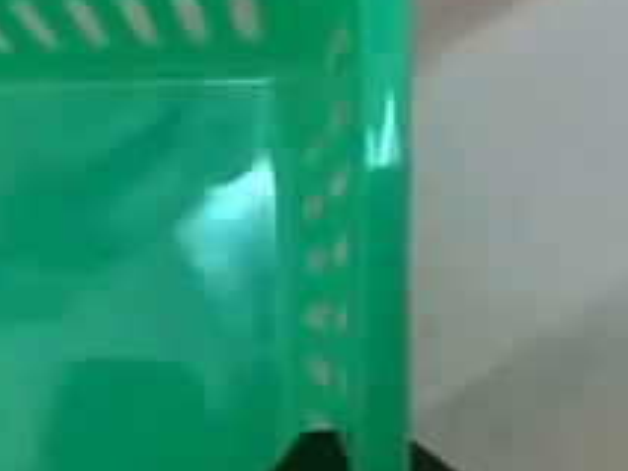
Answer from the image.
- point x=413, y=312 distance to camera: 149 millimetres
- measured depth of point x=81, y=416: 149 millimetres
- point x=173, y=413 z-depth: 149 millimetres
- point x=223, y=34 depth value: 137 millimetres
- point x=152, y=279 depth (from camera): 150 millimetres
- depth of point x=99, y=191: 150 millimetres
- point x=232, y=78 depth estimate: 150 millimetres
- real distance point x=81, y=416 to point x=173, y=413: 15 millimetres
